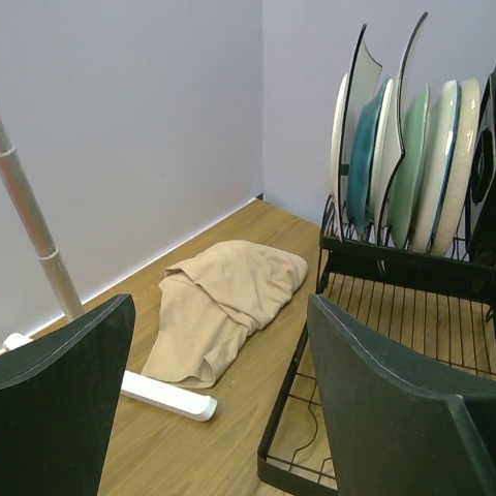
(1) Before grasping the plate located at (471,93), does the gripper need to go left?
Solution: no
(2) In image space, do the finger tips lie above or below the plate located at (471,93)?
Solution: below
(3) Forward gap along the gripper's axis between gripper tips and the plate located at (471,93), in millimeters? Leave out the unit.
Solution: 295
